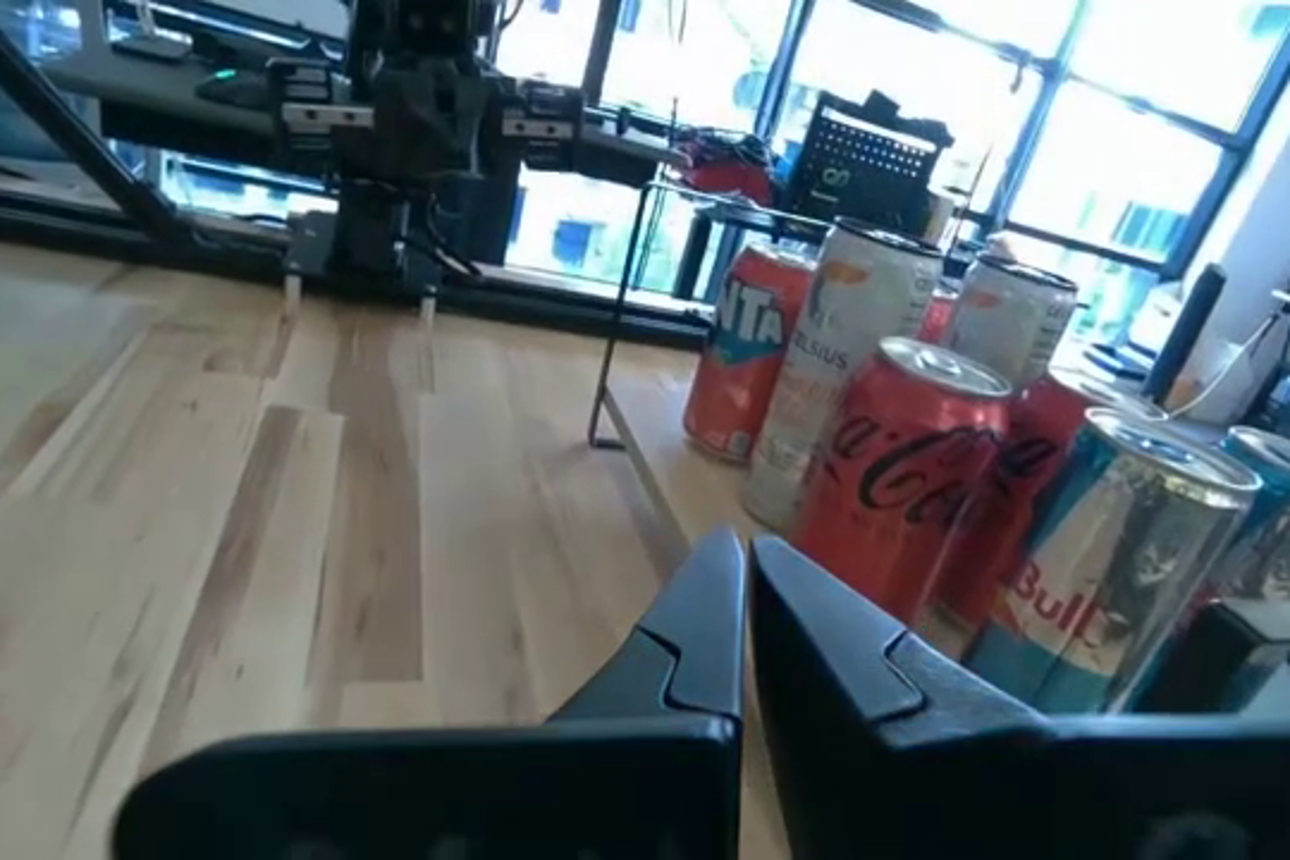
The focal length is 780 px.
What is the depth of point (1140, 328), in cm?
483.9
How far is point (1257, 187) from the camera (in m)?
4.392
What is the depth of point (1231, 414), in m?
4.899
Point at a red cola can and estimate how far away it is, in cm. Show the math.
Location: (904, 455)
Edges: (825, 434), (966, 505)
Size in the image = √((966 − 825)² + (505 − 434)²) = 158 px
Real size ≈ 6.0 cm
Depth = focal length × real size / size in the image = 780 × 6.0 / 158 = 29.6 cm
